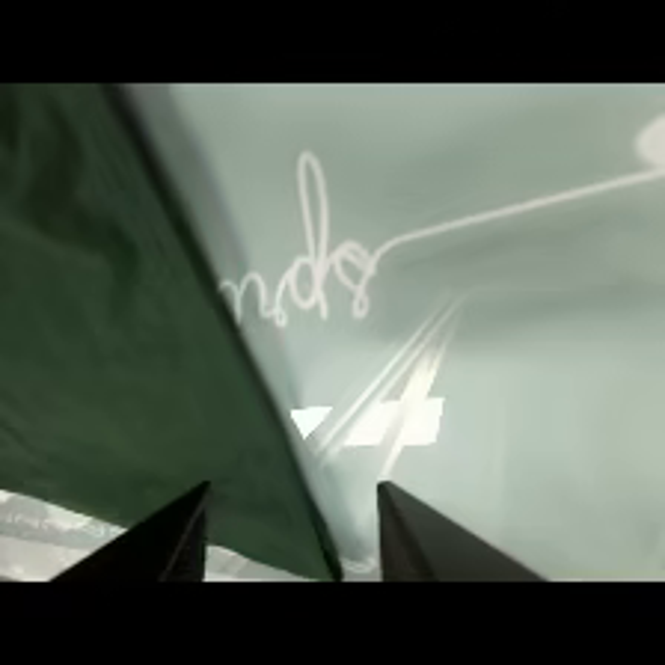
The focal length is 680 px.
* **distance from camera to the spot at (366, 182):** 174 millimetres.
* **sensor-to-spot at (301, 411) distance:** 241 millimetres.
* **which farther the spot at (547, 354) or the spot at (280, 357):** The spot at (280, 357).
